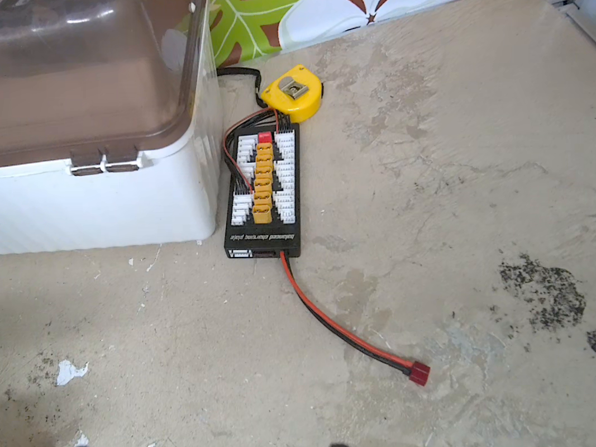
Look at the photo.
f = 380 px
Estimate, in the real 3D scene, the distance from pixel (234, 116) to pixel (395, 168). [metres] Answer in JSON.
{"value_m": 0.180}

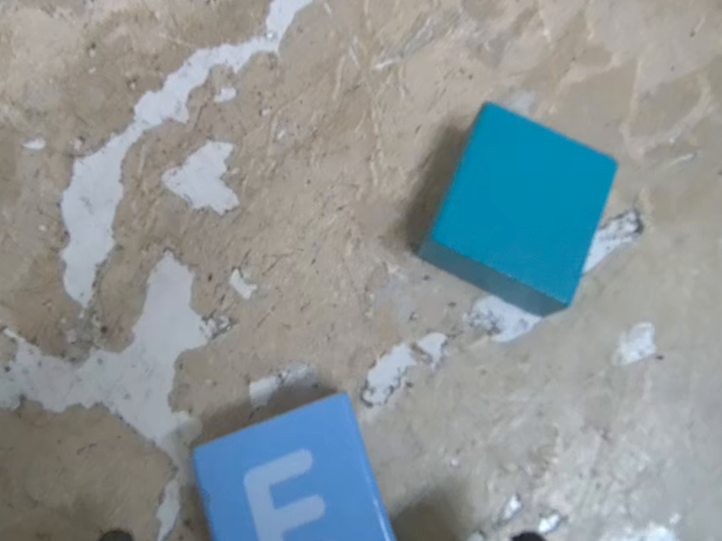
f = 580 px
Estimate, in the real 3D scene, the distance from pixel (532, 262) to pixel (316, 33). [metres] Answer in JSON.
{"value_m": 0.070}

